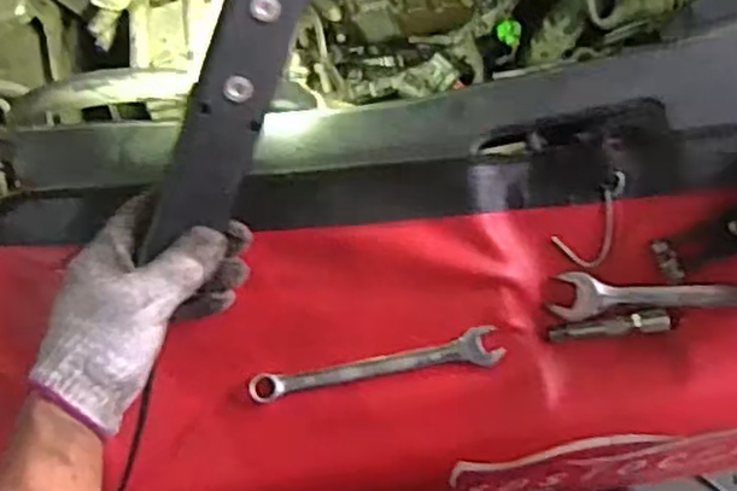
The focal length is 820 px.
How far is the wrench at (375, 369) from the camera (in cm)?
54.2
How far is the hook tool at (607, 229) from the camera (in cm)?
53.8
